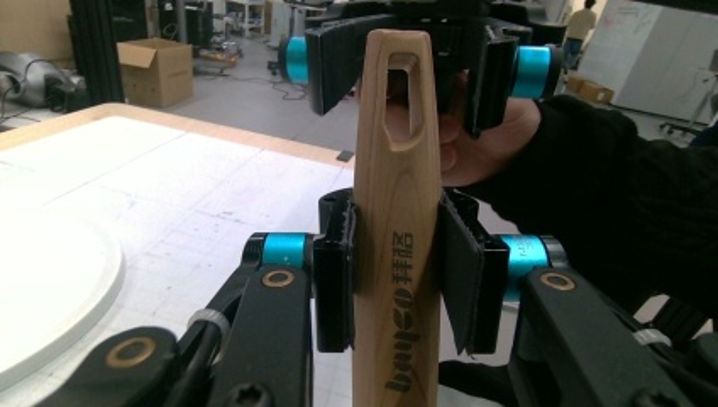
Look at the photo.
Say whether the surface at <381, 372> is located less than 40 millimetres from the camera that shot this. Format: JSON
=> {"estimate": false}
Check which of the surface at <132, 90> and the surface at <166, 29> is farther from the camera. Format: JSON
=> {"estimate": "surface at <166, 29>"}
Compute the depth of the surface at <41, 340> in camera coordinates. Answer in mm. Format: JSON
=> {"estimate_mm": 231}
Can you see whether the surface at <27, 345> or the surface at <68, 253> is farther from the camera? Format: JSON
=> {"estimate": "surface at <68, 253>"}
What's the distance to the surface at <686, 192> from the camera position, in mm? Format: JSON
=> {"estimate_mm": 255}
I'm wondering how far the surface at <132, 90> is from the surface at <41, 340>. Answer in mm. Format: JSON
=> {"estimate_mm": 2728}
